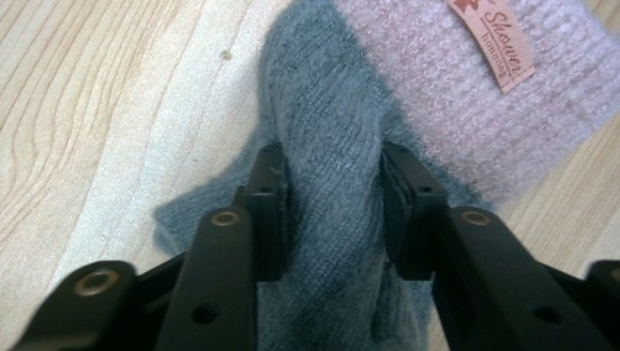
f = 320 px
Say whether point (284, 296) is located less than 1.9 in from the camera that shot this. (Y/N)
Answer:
N.
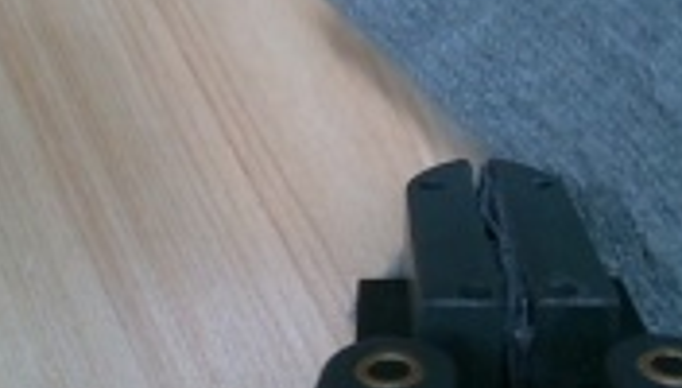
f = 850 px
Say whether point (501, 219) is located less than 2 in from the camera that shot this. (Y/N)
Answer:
N.
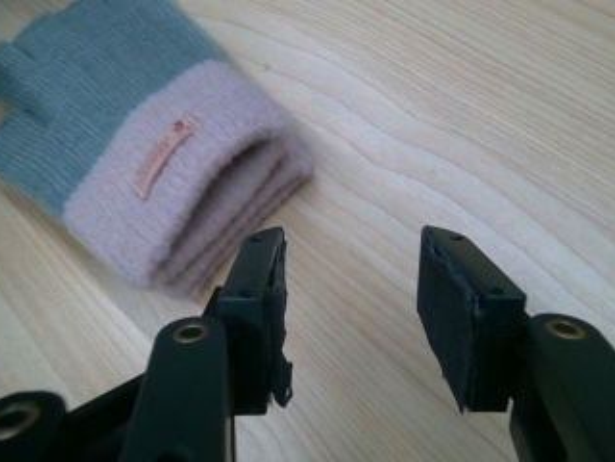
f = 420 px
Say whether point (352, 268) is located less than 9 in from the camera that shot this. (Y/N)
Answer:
Y.
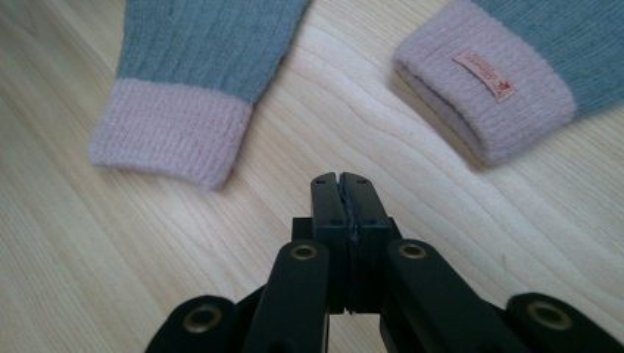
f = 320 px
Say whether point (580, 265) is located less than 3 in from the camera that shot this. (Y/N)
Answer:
N.
